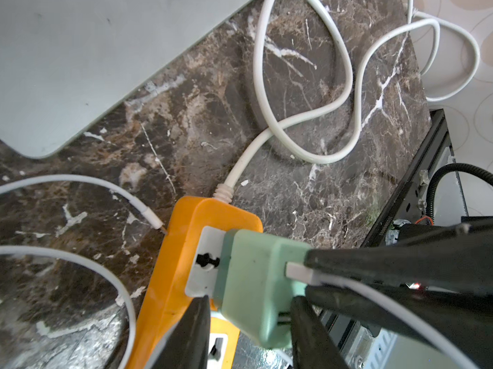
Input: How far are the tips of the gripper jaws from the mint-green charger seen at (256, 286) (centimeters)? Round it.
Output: approx. 1 cm
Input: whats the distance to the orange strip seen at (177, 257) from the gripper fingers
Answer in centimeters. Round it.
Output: approx. 4 cm
